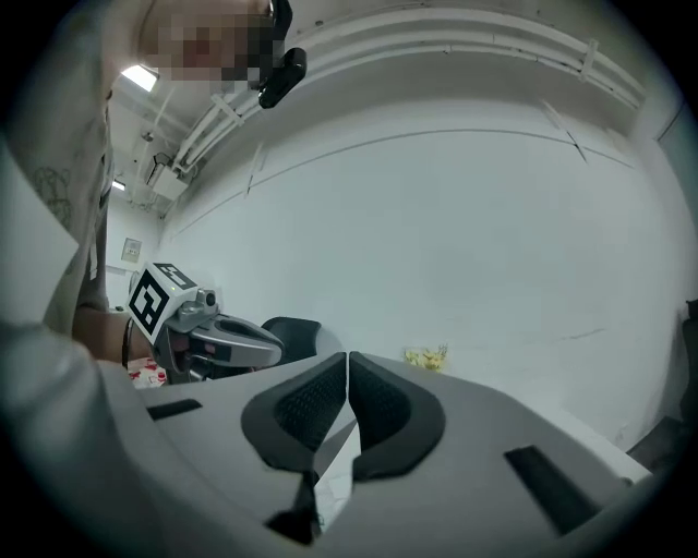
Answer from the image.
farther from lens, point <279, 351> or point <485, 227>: Point <485, 227>.
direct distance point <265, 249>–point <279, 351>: 0.94 metres.
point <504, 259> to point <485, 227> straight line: 0.15 metres.
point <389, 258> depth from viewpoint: 0.67 metres.
